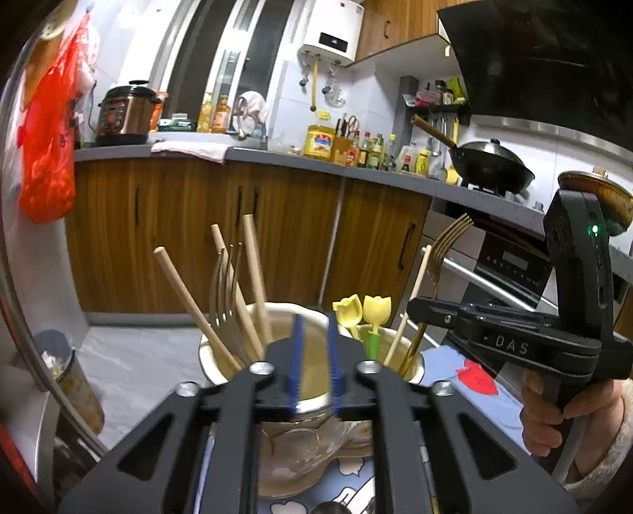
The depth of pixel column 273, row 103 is 1.32 m.
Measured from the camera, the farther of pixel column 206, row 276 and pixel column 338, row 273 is pixel column 338, row 273.
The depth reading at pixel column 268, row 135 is 1.26 m.
